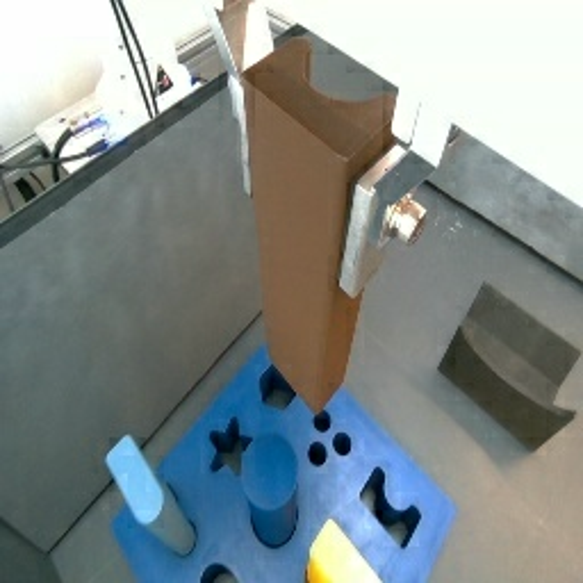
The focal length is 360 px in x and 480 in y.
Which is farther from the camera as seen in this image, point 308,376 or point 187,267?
point 187,267

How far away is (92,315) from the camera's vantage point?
375mm

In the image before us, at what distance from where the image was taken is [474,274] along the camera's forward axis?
0.52 m

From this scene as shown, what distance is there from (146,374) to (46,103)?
597mm

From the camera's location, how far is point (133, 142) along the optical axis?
0.40 meters

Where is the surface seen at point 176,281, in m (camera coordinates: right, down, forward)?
(-0.128, -0.011, 0.422)

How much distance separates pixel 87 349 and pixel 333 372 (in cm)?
29.3

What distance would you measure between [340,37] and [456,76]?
0.03 m

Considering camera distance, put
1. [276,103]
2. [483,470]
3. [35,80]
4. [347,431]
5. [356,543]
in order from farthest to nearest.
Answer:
[35,80] → [483,470] → [347,431] → [356,543] → [276,103]

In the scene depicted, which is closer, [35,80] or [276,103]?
[276,103]

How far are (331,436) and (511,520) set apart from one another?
20.1 centimetres

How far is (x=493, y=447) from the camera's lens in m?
0.40

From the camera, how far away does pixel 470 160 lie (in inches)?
22.23

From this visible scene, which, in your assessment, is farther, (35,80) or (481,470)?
(35,80)

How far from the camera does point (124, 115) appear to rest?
55.2cm

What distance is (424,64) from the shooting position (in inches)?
3.08

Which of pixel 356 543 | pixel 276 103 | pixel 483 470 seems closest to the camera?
pixel 276 103

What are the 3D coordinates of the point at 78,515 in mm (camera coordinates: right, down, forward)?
(-216, 174, 369)

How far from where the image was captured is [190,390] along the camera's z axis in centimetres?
43.3

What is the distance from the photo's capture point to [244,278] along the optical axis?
47.1 centimetres

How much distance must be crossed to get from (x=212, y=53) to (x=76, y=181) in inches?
21.41

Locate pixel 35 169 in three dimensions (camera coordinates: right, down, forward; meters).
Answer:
(-0.502, -0.188, 0.710)

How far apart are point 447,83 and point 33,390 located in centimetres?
40.5
